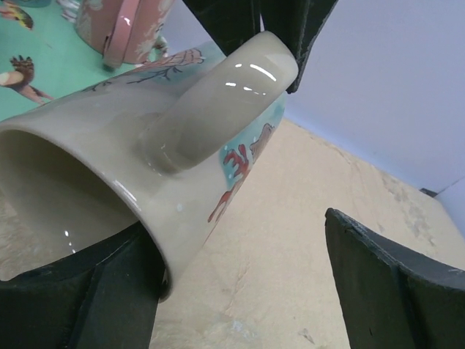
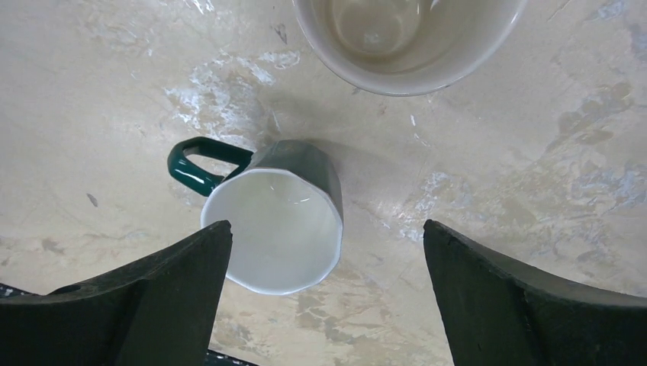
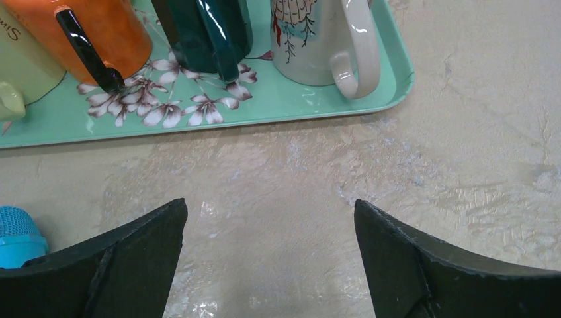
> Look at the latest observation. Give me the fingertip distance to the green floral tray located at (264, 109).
5 inches.
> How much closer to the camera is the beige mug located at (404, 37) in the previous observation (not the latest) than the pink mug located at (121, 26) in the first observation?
2 inches.
